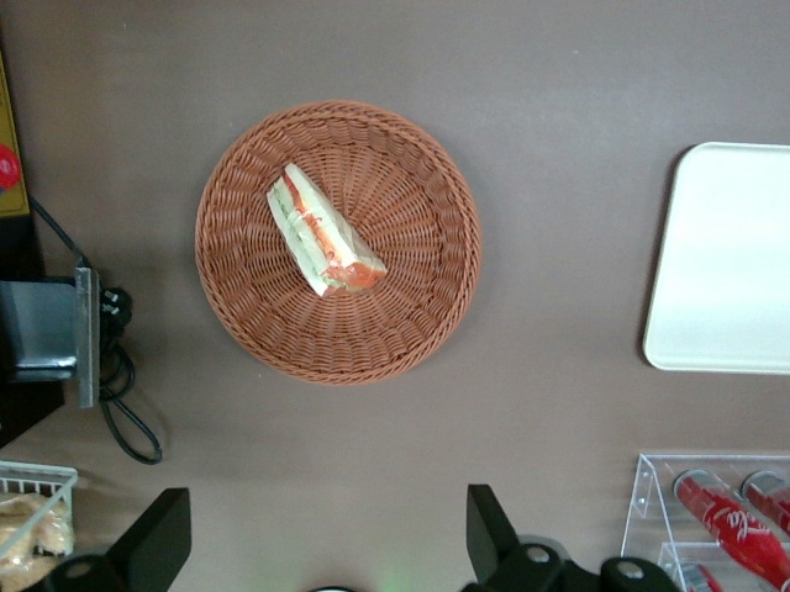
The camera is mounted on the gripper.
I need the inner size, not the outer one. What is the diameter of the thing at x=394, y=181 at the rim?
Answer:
10.7 inches.
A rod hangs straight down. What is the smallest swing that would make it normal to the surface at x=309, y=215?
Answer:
40 degrees.
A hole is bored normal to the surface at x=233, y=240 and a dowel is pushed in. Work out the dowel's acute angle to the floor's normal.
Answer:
54 degrees.
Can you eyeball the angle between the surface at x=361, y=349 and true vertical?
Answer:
38 degrees.
